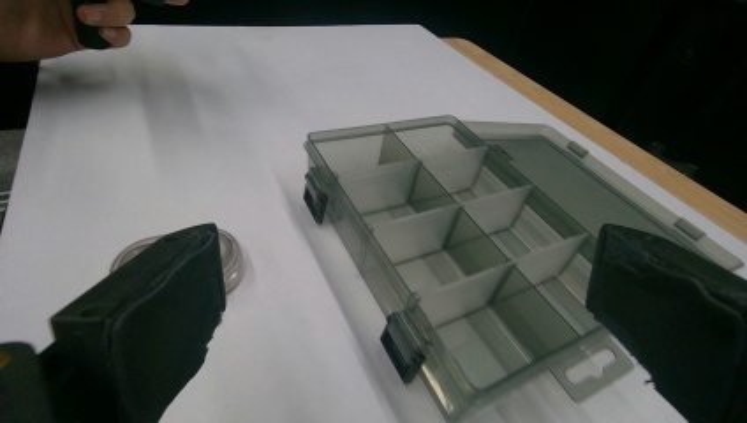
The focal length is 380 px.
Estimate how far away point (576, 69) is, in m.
1.353
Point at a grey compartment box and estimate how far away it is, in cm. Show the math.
Pixel: (467, 207)
Edges: (387, 123), (620, 373)
Apparent size = √((620 - 387)² + (373 - 123)²) = 342 px
Actual size ≈ 21.1 cm
Depth = focal length · actual size / apparent size = 380 · 21.1 / 342 = 23.4 cm
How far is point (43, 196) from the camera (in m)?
0.248
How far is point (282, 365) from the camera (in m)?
0.188
